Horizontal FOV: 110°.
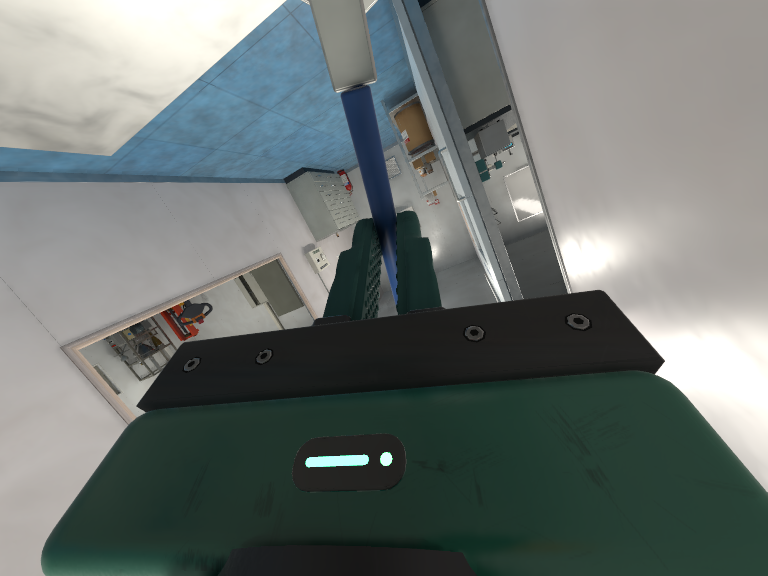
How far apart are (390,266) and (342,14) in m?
0.102

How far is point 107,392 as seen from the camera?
151.1cm

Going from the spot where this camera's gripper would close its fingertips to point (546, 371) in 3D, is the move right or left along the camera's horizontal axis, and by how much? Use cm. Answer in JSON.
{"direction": "right", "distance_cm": 2.7}

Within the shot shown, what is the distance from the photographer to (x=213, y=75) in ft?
4.955

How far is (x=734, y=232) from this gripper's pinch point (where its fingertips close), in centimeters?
22.6

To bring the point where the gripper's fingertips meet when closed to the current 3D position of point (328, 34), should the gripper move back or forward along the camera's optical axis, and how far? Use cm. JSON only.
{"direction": "back", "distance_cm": 5.3}

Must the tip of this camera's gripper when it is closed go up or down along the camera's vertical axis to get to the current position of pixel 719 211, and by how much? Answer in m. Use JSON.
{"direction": "up", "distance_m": 0.019}

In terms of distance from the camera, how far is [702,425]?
39mm

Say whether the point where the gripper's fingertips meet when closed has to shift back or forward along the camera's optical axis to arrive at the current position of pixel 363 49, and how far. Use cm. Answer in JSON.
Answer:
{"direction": "back", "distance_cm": 5.1}

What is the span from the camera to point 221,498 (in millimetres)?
45

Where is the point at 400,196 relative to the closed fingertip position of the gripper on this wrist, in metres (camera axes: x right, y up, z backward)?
(0.331, 1.820, -5.361)

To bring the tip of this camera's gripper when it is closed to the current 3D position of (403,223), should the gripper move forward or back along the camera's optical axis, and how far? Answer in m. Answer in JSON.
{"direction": "back", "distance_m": 0.019}

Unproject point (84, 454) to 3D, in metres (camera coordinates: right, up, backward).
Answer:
(-1.498, -0.833, -1.362)

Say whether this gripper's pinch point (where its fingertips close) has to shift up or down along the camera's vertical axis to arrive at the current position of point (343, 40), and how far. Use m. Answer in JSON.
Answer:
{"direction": "up", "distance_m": 0.057}

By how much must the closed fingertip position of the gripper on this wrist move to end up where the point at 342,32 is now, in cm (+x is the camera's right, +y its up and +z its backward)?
(-1.7, 5.9, 5.3)

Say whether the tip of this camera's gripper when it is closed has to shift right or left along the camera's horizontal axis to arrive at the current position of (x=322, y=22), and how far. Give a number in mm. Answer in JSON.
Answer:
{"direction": "left", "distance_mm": 24}

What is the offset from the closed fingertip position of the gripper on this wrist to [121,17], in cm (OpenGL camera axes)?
(-20.1, 17.3, -5.6)

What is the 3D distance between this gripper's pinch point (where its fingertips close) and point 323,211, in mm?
4180
